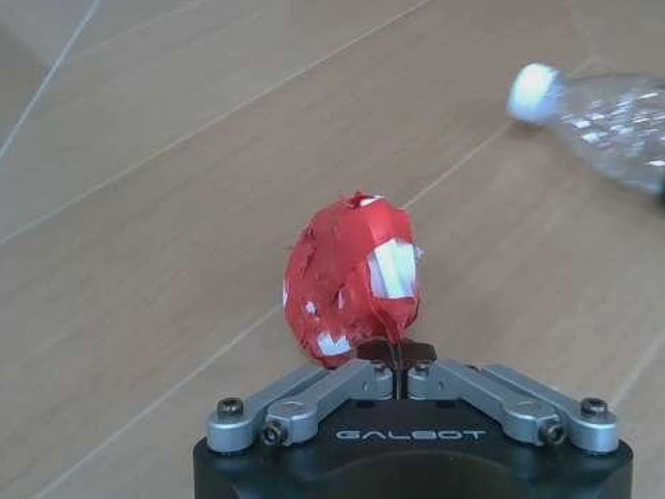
Which is further off, the spot at 250,118 or the spot at 628,248?
[A] the spot at 250,118 [B] the spot at 628,248
A
Which is further off, the spot at 415,148 or the spot at 646,175?
[A] the spot at 646,175 [B] the spot at 415,148
B
Which is further off, the spot at 65,466 or the spot at 361,24?
[A] the spot at 361,24 [B] the spot at 65,466
A
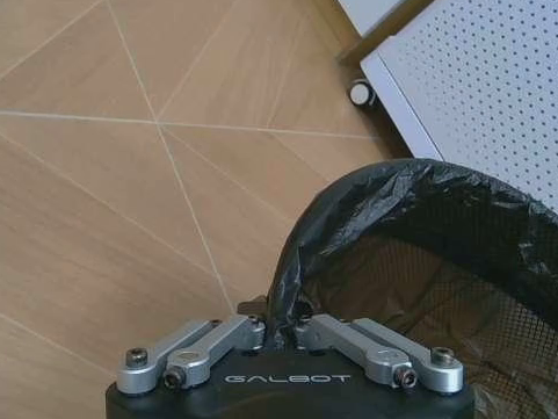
Which is further off, the spot at 197,16 or the spot at 317,92?
[A] the spot at 317,92 [B] the spot at 197,16
A
Which is further off, the spot at 507,107 or the spot at 167,306?
[A] the spot at 167,306 [B] the spot at 507,107
B
Which is further off, the spot at 214,66 or the spot at 6,67?
[A] the spot at 6,67 [B] the spot at 214,66
B
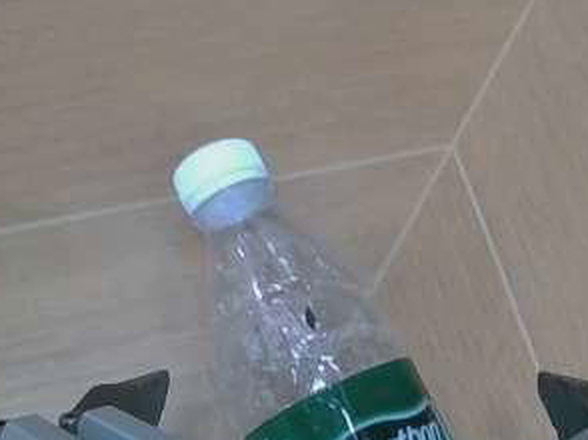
Which is further off, the spot at 347,163 or the spot at 199,383?
[A] the spot at 347,163 [B] the spot at 199,383
A
Which is further off, the spot at 39,105 or the spot at 251,423?
[A] the spot at 39,105 [B] the spot at 251,423
A
